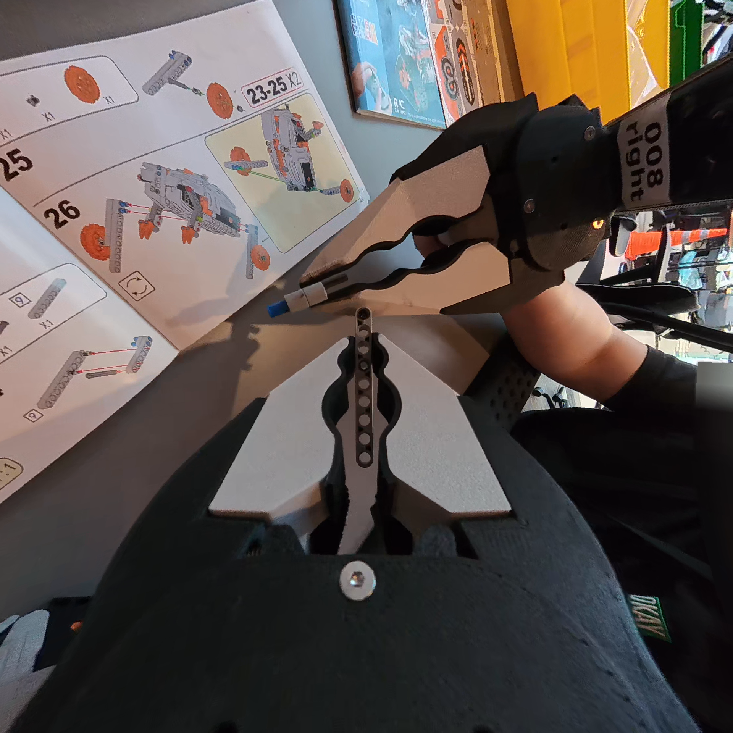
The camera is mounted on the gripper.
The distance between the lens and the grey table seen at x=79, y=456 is 15.1 cm.
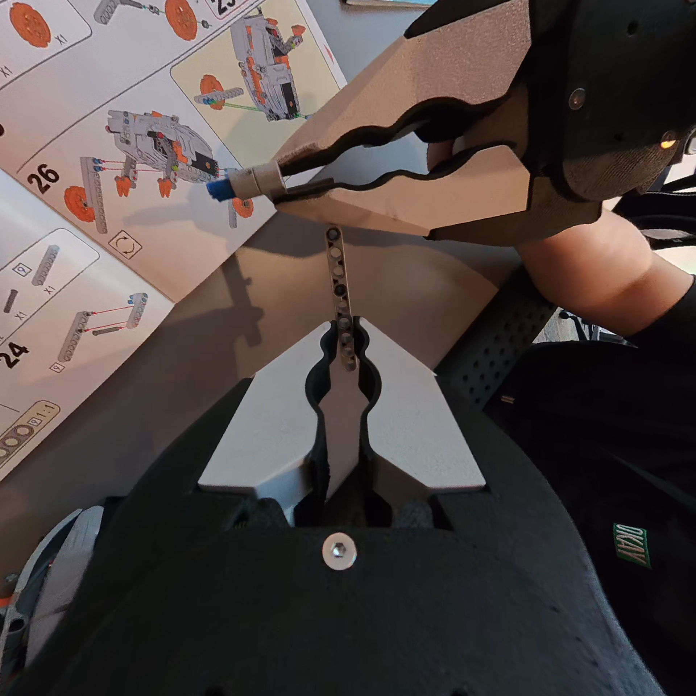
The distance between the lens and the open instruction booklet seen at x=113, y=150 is 14.1 cm.
